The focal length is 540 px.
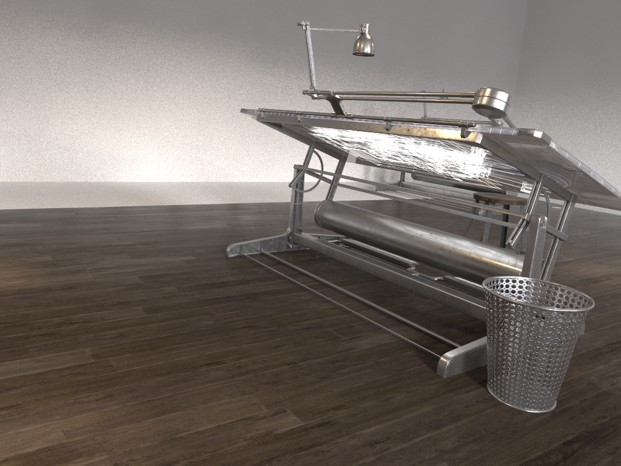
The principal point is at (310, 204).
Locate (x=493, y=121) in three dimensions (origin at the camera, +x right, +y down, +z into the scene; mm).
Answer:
(640, -293, 1879)

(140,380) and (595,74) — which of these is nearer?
(140,380)

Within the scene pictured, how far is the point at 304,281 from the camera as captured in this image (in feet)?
9.68

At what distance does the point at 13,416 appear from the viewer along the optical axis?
1.49 metres

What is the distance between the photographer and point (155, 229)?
12.8 feet

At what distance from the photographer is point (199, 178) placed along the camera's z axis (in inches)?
264

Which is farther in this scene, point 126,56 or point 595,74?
point 595,74

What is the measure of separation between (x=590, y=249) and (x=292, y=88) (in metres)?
4.24

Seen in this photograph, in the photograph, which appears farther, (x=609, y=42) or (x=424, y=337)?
(x=609, y=42)

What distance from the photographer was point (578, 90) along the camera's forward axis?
9.11 meters

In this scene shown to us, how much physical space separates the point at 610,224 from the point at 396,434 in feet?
17.8

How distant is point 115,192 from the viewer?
213 inches

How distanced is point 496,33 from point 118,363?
931 centimetres

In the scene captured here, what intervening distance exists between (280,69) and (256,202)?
7.79 feet

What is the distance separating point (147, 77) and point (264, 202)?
210 centimetres

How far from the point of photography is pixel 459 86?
9.18 m

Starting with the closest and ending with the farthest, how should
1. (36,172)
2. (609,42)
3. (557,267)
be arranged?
(557,267) → (36,172) → (609,42)

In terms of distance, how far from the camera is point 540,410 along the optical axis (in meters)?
1.76

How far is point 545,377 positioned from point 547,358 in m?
0.38

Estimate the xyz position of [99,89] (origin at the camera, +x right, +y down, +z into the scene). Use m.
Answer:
(-2.30, -1.26, 5.85)

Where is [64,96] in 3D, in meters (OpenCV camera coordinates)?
(-2.59, -1.14, 5.66)

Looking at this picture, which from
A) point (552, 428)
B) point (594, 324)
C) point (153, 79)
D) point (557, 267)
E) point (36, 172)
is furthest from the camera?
point (153, 79)

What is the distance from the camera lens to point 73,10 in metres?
5.56
